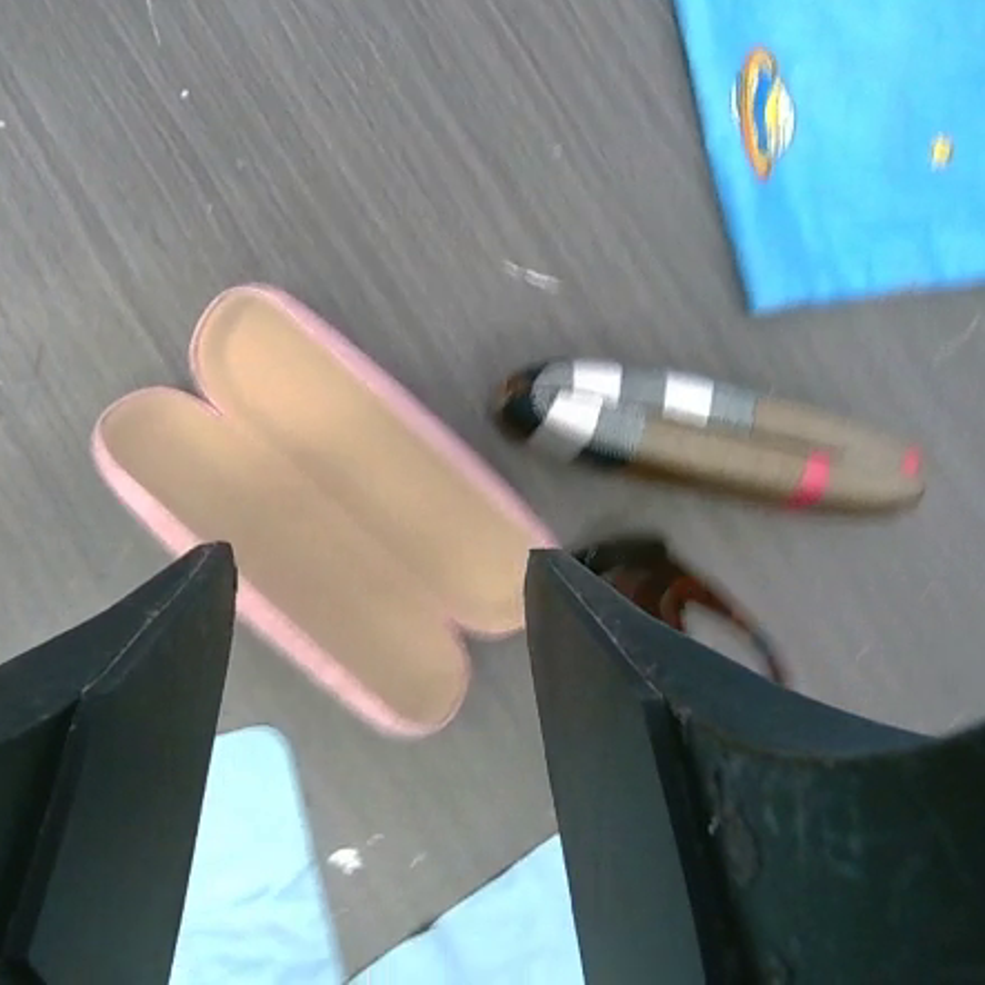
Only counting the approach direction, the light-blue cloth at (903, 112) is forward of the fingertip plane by 28.0 cm.
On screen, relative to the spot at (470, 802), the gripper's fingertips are higher.
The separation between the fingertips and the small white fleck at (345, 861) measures 22.5 cm.
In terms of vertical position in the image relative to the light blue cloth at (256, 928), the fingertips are further up.
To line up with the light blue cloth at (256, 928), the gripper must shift left.
